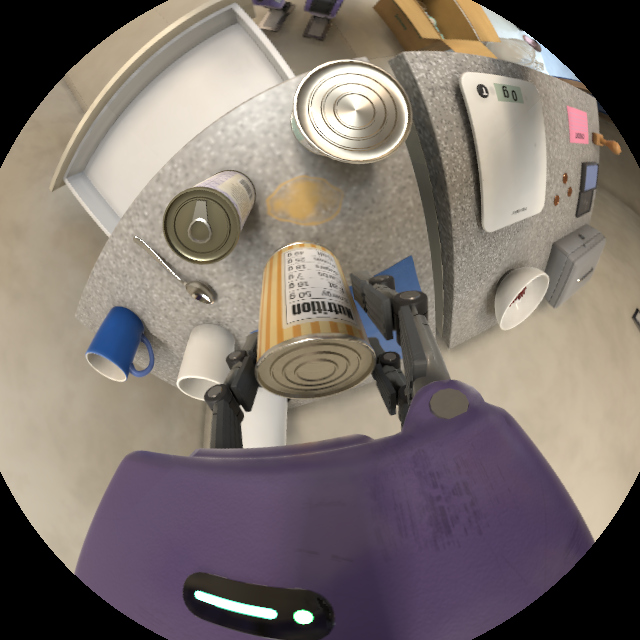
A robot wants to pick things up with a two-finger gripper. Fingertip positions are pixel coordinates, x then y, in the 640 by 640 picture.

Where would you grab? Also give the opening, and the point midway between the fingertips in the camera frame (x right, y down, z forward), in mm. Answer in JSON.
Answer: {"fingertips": [[177, 182], [246, 244]], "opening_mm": 79, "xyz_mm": [-82, -82, 135]}

